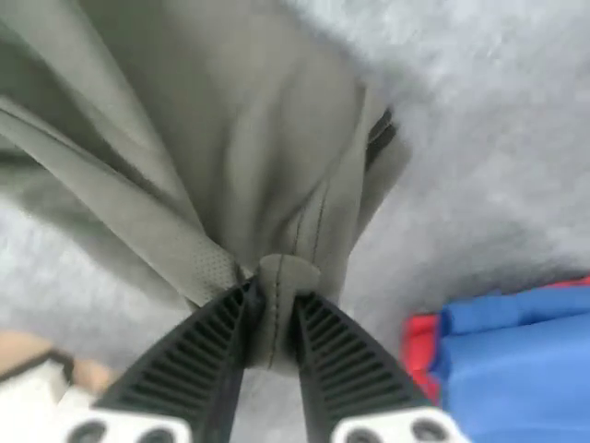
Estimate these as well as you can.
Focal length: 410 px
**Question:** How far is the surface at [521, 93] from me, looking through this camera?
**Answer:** approximately 192 millimetres

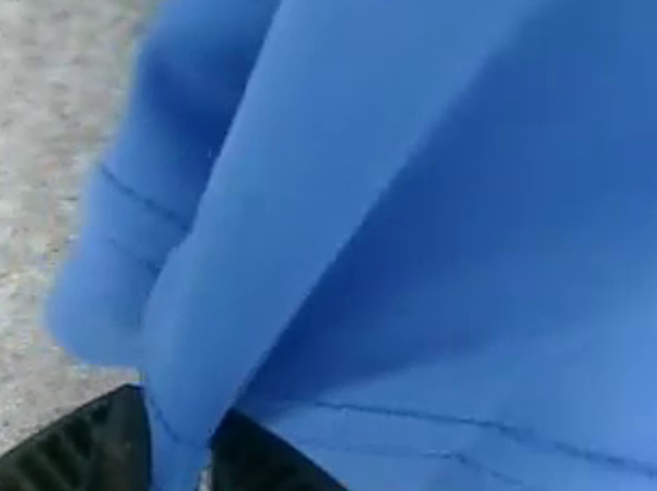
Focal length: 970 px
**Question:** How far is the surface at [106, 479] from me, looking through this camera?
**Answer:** approximately 117 millimetres

